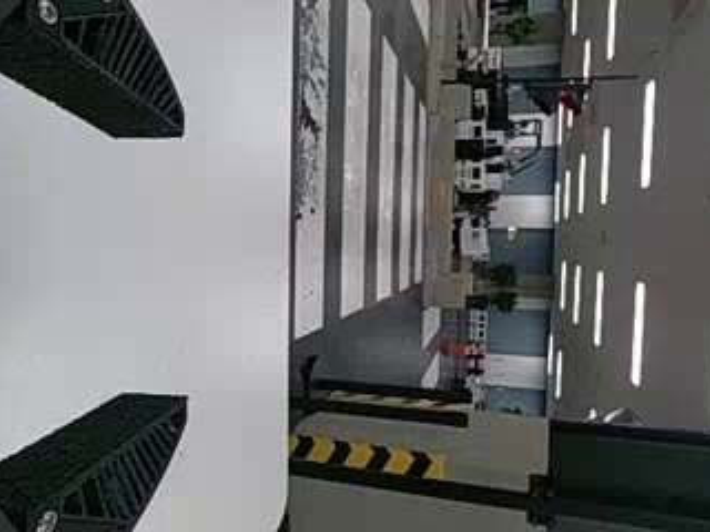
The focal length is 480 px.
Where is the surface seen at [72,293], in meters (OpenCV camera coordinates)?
(-0.176, 0.017, 0.302)

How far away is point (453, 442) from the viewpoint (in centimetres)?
239.7

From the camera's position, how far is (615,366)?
261.65 inches

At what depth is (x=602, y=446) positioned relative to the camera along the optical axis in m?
1.358

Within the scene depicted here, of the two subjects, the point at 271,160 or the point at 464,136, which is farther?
the point at 464,136

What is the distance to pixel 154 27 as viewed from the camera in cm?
36.3

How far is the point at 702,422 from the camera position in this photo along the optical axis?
3.908 m

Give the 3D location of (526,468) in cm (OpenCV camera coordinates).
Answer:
(76.1, 89.9, 211.0)

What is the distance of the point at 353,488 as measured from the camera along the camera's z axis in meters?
2.254

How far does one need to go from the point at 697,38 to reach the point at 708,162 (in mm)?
1269

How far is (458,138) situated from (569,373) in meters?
5.661

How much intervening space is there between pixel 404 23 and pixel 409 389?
12.243ft

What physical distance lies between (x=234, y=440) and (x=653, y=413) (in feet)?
19.186

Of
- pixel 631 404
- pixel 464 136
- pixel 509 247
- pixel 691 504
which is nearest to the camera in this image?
pixel 691 504

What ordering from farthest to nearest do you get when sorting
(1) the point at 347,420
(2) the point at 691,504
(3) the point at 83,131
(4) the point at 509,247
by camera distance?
(4) the point at 509,247 > (1) the point at 347,420 > (2) the point at 691,504 > (3) the point at 83,131

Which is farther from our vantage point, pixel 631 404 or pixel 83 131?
pixel 631 404

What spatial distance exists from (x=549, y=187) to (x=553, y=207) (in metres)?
0.552

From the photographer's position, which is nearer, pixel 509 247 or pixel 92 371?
pixel 92 371

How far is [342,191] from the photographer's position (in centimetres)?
312.3

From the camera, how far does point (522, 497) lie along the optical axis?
4.280ft

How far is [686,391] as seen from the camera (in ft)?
13.911

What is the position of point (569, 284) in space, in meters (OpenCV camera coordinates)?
(4.873, 0.428, 10.843)

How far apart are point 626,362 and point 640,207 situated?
6.600ft
